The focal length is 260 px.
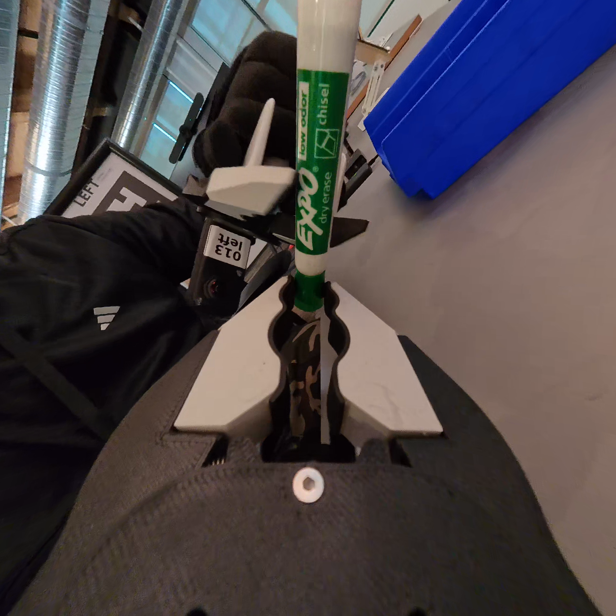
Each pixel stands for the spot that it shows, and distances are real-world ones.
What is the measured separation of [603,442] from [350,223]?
0.502ft

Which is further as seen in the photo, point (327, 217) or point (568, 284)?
point (568, 284)

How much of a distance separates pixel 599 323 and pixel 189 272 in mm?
464

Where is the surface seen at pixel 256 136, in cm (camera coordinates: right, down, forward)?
(-2.6, -8.5, 12.9)

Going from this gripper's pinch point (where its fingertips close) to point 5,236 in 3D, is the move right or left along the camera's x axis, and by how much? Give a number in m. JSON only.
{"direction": "left", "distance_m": 0.361}

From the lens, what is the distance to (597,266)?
155 millimetres

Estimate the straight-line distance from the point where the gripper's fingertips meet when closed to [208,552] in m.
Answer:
0.12

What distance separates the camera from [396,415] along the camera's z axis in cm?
6.7

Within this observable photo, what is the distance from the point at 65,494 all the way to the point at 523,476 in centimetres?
32.3

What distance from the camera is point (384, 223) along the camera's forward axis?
0.40m

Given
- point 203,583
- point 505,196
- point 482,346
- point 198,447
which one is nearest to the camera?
point 203,583

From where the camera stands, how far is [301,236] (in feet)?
0.40

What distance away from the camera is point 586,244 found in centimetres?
16.6

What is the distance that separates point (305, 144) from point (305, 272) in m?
0.06

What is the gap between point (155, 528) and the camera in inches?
1.72

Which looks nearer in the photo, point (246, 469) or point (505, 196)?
point (246, 469)

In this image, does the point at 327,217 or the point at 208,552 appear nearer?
the point at 208,552

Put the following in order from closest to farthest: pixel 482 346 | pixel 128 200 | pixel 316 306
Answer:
pixel 316 306 → pixel 482 346 → pixel 128 200

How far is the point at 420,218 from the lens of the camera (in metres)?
0.33

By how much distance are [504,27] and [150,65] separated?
4.98 m

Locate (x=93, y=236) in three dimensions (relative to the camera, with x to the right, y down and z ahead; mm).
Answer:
(-281, -94, 340)

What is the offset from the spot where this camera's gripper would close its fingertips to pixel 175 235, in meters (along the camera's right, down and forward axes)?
(-0.204, -0.096, 0.246)

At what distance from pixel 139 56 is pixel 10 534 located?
5.15m

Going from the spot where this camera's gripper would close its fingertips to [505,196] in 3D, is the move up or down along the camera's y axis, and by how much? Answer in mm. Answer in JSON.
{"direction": "up", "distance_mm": 89}

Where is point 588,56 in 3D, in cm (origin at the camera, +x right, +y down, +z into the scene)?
(25.9, -23.2, 23.8)

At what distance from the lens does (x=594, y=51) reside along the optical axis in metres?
0.24

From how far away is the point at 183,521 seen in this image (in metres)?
0.04
